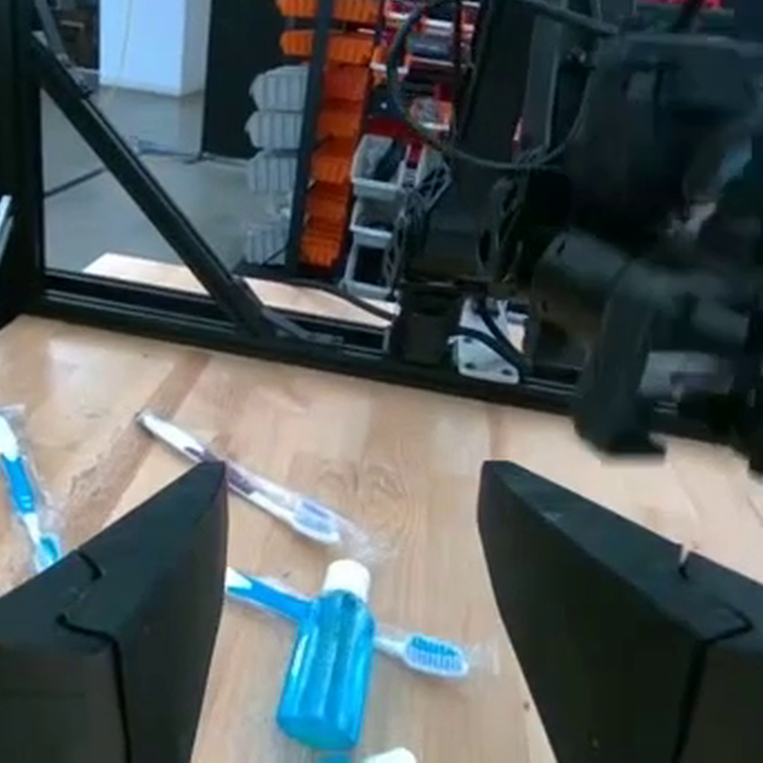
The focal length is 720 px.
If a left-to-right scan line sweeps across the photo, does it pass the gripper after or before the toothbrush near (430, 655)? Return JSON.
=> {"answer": "before"}
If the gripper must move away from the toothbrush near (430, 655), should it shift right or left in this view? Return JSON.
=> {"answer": "left"}
